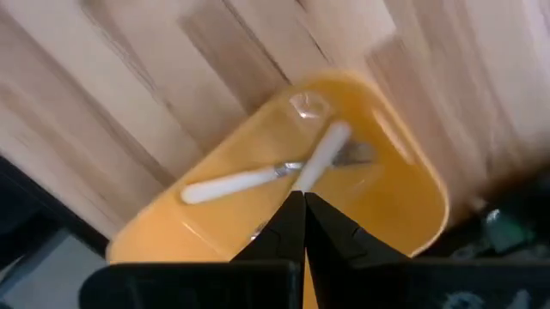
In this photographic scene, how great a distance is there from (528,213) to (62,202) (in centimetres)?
42.7

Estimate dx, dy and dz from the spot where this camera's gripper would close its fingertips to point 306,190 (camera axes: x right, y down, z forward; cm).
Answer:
(1.3, 1.4, 14.0)

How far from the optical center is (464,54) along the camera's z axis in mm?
218

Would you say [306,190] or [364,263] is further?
[306,190]

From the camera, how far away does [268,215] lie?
0.854 ft

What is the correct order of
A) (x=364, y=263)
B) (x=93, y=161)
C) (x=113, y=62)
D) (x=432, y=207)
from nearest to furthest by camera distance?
(x=364, y=263) < (x=432, y=207) < (x=113, y=62) < (x=93, y=161)

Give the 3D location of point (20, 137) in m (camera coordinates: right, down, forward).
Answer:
(-0.213, -0.014, 0.226)

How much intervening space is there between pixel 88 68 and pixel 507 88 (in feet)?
1.102

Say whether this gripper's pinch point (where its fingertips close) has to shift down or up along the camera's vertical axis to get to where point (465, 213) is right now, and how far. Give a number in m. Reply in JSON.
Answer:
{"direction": "down", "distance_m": 0.040}

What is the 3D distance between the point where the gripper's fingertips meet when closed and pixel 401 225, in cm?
13.4

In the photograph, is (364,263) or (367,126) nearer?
(364,263)

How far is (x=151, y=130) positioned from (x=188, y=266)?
0.219 meters

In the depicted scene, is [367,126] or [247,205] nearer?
[367,126]

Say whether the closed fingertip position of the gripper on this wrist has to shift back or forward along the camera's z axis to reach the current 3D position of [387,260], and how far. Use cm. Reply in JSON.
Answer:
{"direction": "back", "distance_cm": 5.2}

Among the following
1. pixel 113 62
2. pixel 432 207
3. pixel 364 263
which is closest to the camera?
pixel 364 263

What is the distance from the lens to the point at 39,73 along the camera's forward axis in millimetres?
208

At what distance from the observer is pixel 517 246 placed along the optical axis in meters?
0.261

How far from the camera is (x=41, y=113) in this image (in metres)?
0.219

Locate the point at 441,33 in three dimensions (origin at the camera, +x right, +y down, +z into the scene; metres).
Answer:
(0.124, -0.093, 0.212)

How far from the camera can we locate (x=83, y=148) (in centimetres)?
23.2

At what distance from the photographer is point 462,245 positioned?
0.901 feet

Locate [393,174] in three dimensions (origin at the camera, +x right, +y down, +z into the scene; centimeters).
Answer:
(9.5, 1.7, 23.3)

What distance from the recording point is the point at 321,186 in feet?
0.831

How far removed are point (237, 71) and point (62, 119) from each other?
14.8 cm

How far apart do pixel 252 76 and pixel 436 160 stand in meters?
0.181

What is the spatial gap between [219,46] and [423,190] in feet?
0.593

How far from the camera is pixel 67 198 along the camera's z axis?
249 mm
